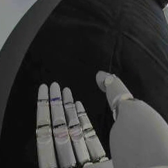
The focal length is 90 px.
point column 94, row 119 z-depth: 22.0 inches.
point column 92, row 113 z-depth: 22.2 inches.
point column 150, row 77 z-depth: 31.5 inches.
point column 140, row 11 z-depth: 46.5 inches.
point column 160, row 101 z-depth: 29.4 inches.
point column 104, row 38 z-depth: 29.9 inches.
